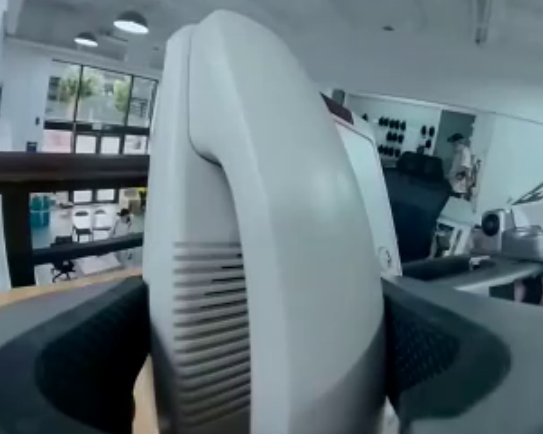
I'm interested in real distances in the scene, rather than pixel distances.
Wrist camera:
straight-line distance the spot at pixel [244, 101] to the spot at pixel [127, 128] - 7.08 meters
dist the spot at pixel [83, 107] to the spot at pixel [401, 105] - 7.21 meters
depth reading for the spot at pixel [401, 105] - 5.31 meters
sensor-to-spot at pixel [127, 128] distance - 5.87 meters
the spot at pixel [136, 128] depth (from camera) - 6.01 meters
